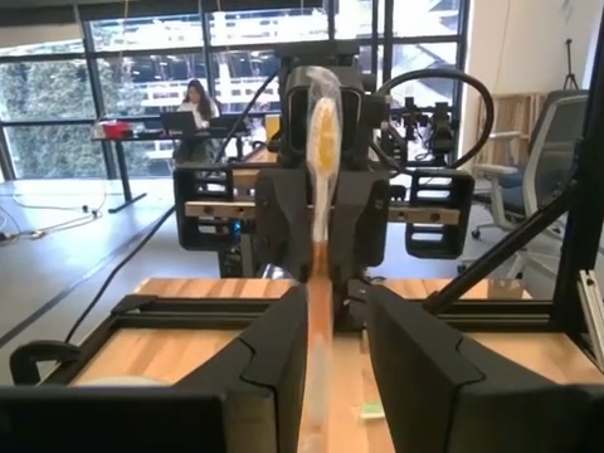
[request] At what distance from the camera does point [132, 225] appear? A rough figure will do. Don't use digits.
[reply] three hundred eighty-three centimetres
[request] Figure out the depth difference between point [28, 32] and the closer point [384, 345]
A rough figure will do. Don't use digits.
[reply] four hundred thirty-one centimetres
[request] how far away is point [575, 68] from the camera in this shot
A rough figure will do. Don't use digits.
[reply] three hundred ninety-eight centimetres
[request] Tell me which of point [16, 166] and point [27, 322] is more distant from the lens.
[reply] point [16, 166]
